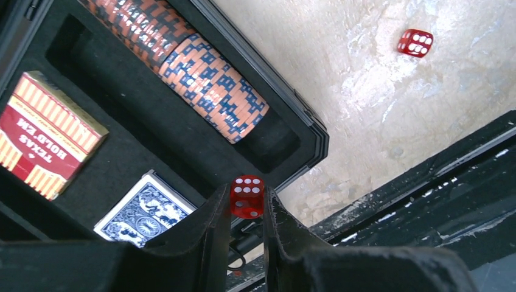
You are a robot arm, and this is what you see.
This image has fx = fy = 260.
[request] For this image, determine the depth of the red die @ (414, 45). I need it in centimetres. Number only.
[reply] 19.0
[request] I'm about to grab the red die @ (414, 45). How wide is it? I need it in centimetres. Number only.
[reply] 2.1
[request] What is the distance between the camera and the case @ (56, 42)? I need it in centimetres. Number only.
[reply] 18.3
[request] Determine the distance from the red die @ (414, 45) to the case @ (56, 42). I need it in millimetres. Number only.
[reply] 257
